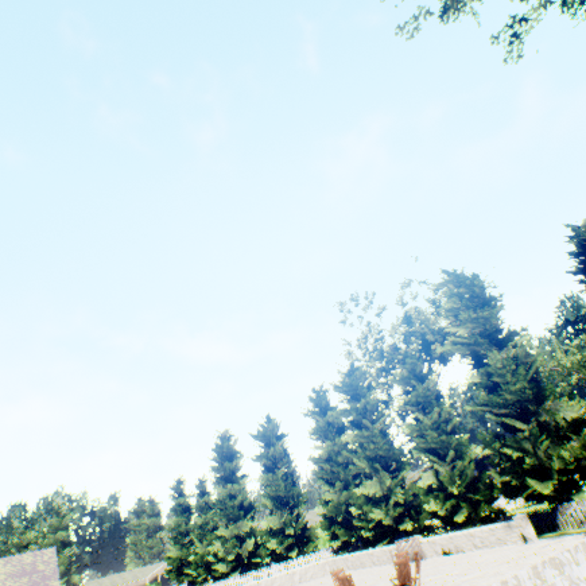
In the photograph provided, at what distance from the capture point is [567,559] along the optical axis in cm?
571

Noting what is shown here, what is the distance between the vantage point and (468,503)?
25572 mm

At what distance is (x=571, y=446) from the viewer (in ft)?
67.1

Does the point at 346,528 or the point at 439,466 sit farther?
the point at 346,528

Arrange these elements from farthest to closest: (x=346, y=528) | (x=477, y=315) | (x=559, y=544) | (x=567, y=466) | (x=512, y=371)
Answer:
(x=346, y=528) > (x=477, y=315) > (x=512, y=371) > (x=567, y=466) > (x=559, y=544)

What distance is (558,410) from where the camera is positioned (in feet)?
71.7

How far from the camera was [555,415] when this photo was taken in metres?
21.1

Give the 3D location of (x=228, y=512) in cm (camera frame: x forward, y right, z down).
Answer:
(4345, -635, 2100)

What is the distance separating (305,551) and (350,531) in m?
5.89

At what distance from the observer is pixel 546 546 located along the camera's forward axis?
1705cm

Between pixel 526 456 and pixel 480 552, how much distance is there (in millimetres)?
5202

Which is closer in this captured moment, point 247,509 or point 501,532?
point 501,532

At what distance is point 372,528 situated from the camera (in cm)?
2819

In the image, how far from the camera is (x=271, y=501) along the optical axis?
36982mm

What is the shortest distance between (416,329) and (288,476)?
17879mm

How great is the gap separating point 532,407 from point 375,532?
494 inches

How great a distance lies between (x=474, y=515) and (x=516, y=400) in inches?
264

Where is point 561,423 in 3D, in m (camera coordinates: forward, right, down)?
(21.63, 12.71, 6.08)

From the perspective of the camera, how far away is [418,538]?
2345 cm

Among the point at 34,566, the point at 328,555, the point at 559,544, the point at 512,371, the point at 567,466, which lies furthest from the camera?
the point at 34,566

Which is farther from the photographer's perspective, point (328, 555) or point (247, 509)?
point (247, 509)

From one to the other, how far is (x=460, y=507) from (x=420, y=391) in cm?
628

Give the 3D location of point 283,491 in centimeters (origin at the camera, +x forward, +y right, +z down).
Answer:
(3639, -84, 1582)
